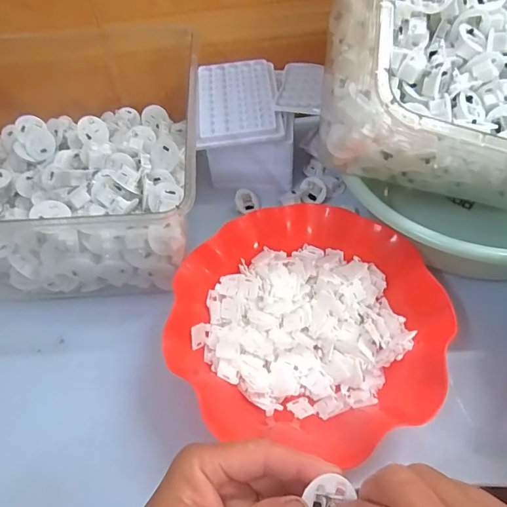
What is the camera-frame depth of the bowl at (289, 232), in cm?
37.8
